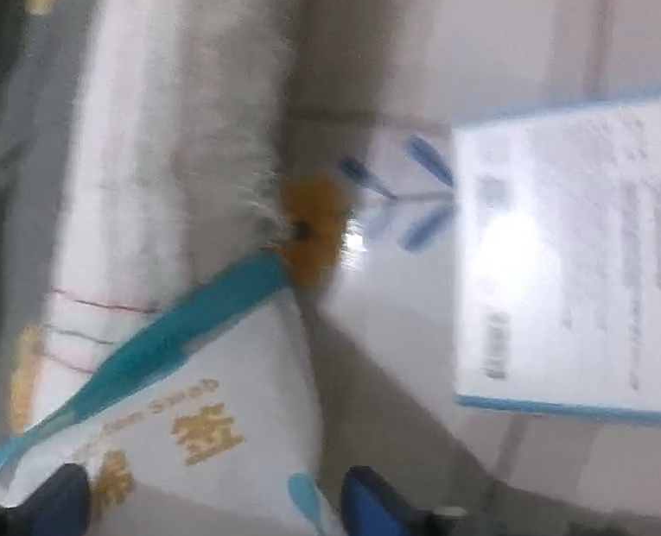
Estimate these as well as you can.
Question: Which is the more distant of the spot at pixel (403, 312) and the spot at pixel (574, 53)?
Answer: the spot at pixel (403, 312)

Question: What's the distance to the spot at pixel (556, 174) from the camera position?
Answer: approximately 16.5 centimetres

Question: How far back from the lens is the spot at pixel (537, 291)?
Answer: approximately 16.6 centimetres

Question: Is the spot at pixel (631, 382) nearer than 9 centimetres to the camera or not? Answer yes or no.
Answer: no

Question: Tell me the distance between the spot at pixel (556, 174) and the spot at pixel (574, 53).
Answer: approximately 3.5 centimetres

